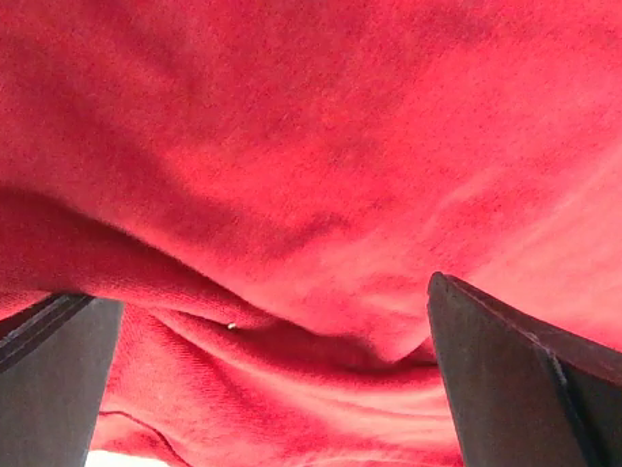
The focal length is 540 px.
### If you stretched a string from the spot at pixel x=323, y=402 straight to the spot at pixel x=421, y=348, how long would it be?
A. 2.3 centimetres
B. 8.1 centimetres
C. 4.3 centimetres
C. 4.3 centimetres

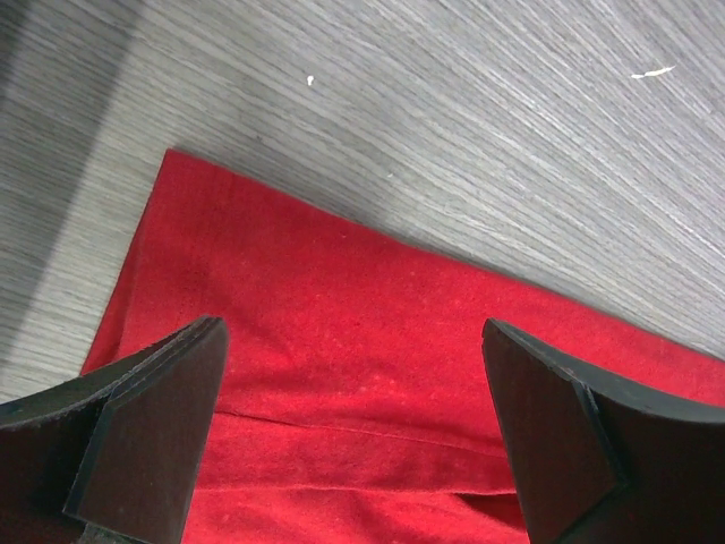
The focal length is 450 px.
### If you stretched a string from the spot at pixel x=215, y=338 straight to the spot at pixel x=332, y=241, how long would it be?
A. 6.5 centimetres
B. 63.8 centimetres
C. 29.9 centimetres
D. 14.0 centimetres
A. 6.5 centimetres

